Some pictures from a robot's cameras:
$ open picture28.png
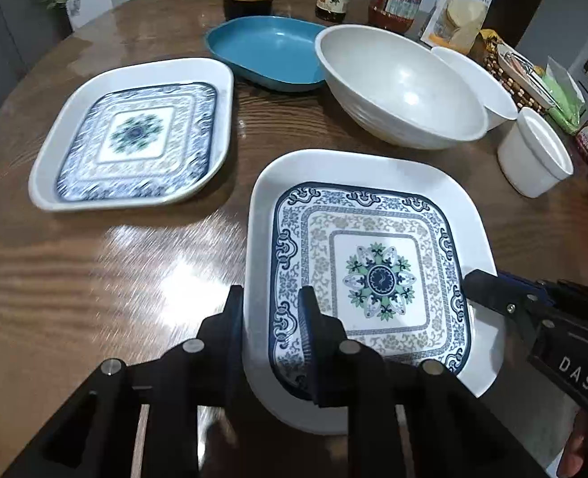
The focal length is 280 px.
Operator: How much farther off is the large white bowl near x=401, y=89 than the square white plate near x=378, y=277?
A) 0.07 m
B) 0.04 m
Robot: A)
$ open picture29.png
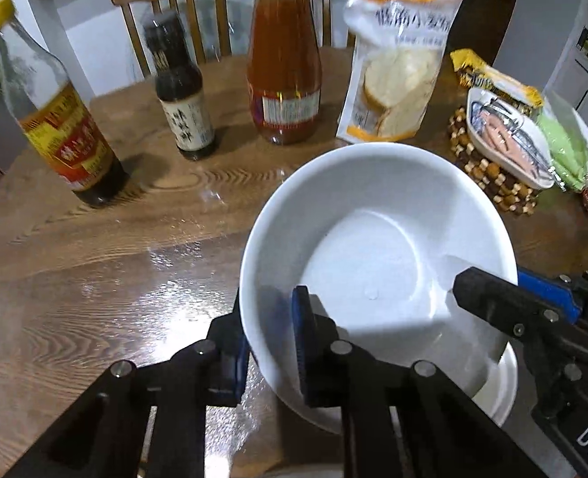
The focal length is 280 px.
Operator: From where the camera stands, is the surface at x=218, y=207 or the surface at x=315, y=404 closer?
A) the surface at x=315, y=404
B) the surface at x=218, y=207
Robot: A)
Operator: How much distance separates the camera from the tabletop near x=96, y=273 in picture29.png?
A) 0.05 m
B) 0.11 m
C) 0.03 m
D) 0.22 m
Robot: D)
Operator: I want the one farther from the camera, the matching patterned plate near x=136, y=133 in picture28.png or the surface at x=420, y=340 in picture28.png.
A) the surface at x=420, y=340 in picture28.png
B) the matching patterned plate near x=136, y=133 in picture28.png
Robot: B)
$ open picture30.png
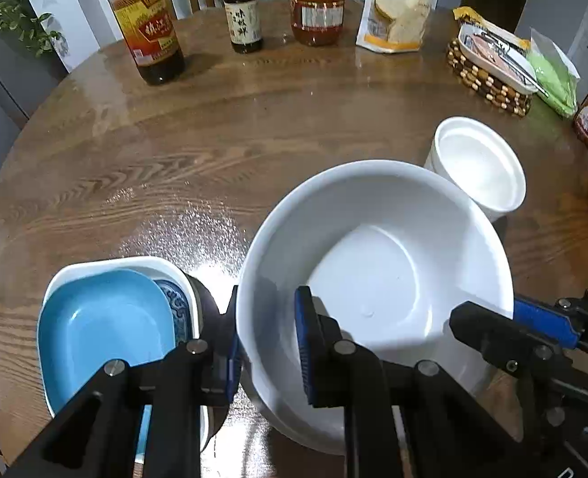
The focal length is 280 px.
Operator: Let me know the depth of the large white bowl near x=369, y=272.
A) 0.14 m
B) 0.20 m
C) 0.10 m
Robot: A)
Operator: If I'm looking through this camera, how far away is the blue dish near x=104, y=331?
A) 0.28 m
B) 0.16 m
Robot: B)
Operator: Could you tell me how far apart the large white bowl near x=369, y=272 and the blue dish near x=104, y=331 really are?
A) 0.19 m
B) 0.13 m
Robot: A)
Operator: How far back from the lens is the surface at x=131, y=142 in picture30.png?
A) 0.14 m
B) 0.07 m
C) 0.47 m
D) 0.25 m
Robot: D)
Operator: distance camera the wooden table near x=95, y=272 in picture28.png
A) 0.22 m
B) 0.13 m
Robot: B)
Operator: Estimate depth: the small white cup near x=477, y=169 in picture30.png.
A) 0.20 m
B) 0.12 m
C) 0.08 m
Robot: A)
